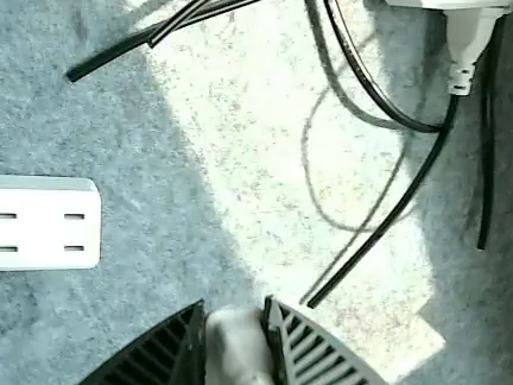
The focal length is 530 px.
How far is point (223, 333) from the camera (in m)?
0.12
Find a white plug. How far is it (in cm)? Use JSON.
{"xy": [233, 367], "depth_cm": 11.5}
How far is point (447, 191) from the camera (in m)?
0.35
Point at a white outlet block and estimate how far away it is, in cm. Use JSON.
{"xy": [23, 222], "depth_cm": 19.9}
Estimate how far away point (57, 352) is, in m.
0.24
